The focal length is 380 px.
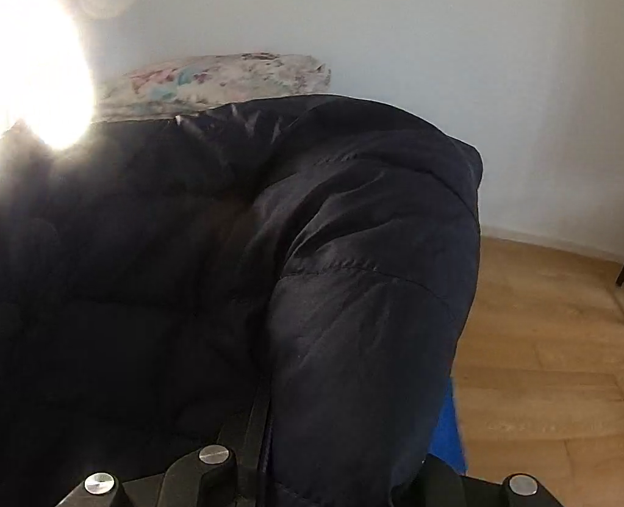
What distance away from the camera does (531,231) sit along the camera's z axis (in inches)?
57.53

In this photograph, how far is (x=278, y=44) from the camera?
1173 millimetres

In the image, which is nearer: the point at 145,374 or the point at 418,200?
the point at 418,200

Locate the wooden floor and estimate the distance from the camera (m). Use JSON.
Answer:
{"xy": [577, 380], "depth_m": 0.876}

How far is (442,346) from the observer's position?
0.312ft

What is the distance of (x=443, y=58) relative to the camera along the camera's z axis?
1136 mm

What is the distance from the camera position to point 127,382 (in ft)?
0.494

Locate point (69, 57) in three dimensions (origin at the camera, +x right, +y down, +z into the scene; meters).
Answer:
(-0.272, -0.227, 0.321)

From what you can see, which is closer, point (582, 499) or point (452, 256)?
point (452, 256)

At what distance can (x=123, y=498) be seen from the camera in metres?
0.058

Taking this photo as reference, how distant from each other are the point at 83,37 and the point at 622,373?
2.034 meters

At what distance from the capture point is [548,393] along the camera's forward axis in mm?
840

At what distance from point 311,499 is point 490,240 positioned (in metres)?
1.637

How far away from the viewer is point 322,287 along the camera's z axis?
11.2 cm

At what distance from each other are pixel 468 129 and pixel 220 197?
1337 millimetres

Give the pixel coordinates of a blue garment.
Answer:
(449,435)

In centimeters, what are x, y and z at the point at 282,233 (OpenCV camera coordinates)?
(-1.1, -0.7, 14.2)

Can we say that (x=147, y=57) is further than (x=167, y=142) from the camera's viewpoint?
Yes

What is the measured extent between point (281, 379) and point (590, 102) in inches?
63.40
